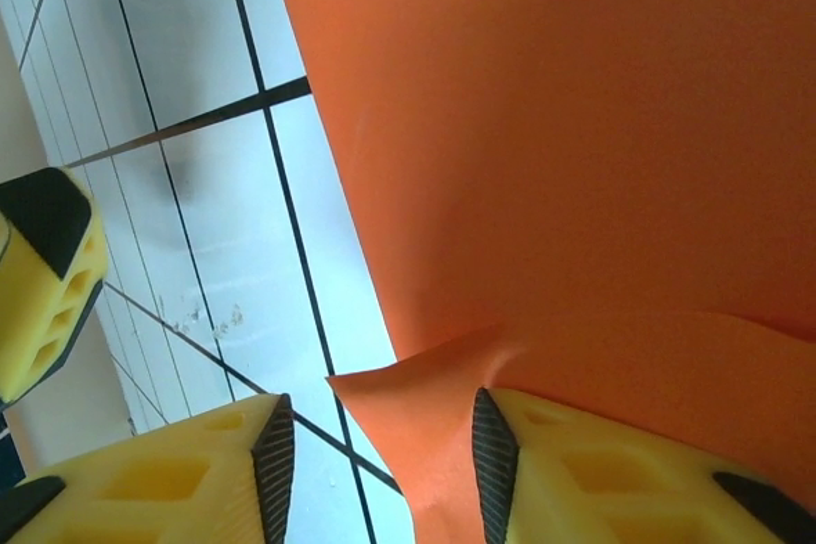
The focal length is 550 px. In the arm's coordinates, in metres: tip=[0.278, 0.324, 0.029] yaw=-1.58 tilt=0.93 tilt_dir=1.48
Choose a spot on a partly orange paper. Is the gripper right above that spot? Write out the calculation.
Partly orange paper: pixel (719, 384)
Going straight down, the gripper lands at: (445, 385)
Gap right in the image ~ 0.041 m
Gap up in the image ~ 0.024 m
Image right, in the arm's axes = (cos(yaw), sin(yaw)) = (cos(-1.58), sin(-1.58)) = (-0.009, -1.000)
Image up, in the arm's axes = (-sin(yaw), cos(yaw)) = (1.000, -0.009)
Move = gap right * image right + gap up * image up = 0.041 * (-0.009, -1.000) + 0.024 * (1.000, -0.009) = (0.024, -0.041) m
Target = tip + move = (0.278, 0.324) + (0.024, -0.041) = (0.302, 0.283) m
Distance to move = sqrt(0.024**2 + (-0.041)**2) = 0.048 m
Lined up (within 0.02 m)? 0.048 >= 0.02, so no
